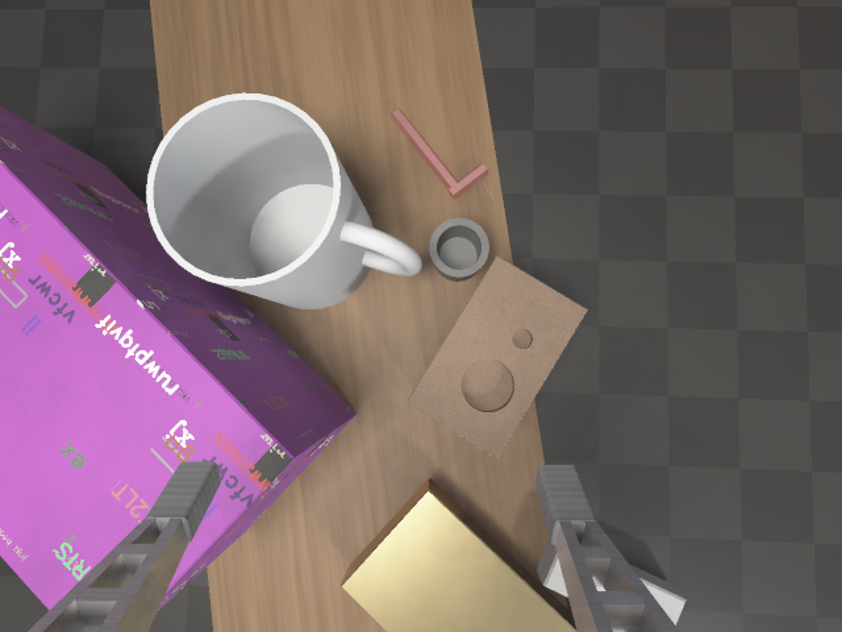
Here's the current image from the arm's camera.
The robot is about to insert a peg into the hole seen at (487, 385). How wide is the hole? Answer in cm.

2.6

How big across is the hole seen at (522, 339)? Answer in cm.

1.0

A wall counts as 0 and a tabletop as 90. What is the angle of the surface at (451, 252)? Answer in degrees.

90

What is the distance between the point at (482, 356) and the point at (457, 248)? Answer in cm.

9.4

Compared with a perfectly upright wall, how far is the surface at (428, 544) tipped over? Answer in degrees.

90

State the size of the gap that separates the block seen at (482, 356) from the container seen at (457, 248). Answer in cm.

0.4

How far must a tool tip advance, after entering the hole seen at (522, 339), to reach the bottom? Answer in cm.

0.5

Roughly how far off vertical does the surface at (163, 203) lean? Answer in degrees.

0

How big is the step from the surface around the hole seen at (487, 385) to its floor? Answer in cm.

0.6

